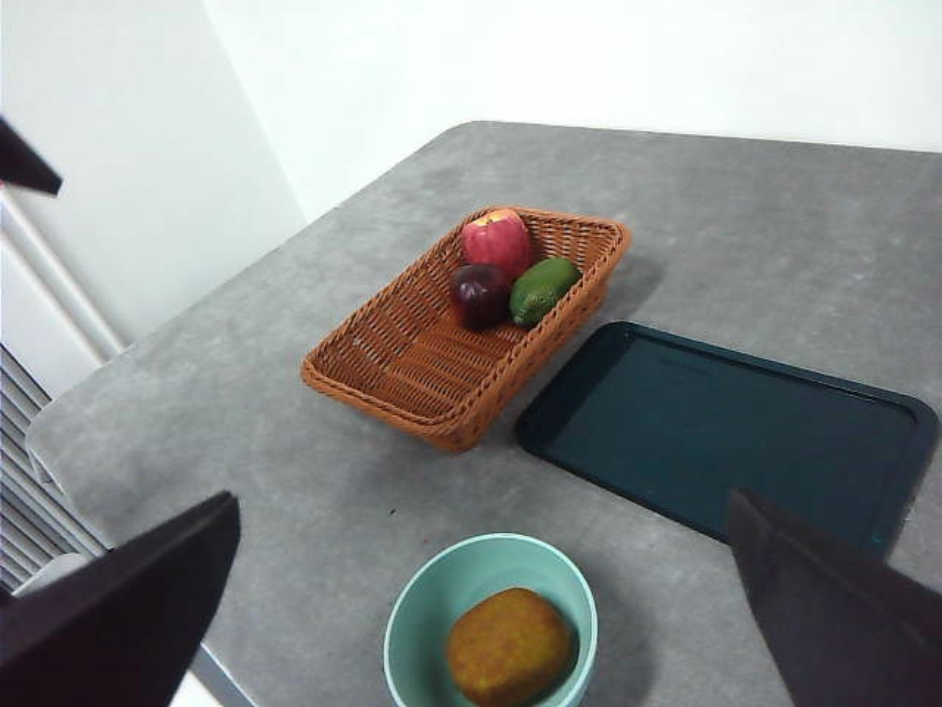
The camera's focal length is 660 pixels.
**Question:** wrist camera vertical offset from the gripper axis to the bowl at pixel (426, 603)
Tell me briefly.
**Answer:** About 22.1 centimetres down.

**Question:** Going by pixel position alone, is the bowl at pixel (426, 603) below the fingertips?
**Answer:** Yes.

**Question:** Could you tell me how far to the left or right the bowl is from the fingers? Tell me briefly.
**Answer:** My estimate is 3.5 centimetres to the left.

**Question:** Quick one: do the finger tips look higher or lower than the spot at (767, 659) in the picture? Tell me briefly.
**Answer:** The finger tips are higher in the picture.

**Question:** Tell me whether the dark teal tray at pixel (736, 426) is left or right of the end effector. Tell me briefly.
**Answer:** Looks like right.

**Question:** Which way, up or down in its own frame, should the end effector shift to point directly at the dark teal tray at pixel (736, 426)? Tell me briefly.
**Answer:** You'd move down.

